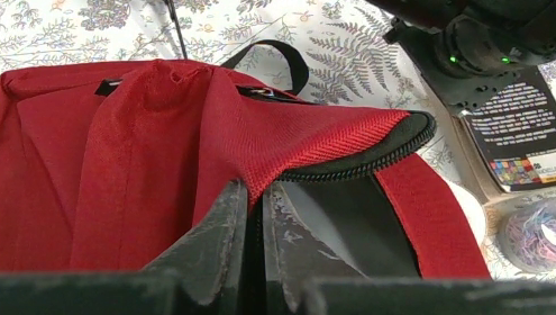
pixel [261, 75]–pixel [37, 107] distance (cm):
21.6
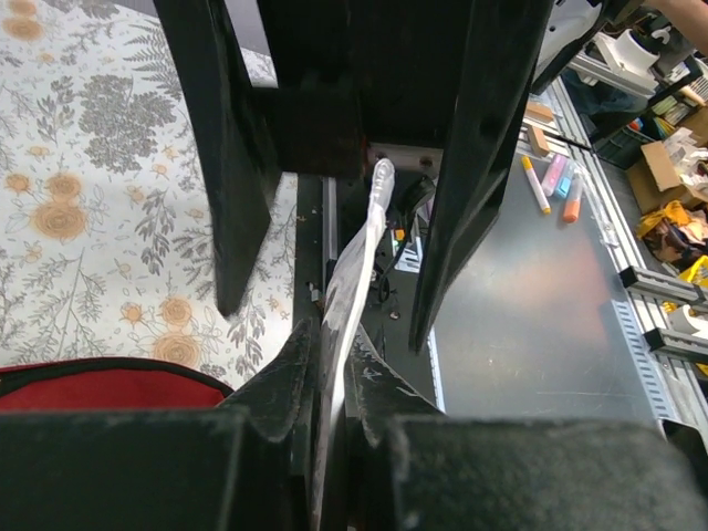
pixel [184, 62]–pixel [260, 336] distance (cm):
34.1
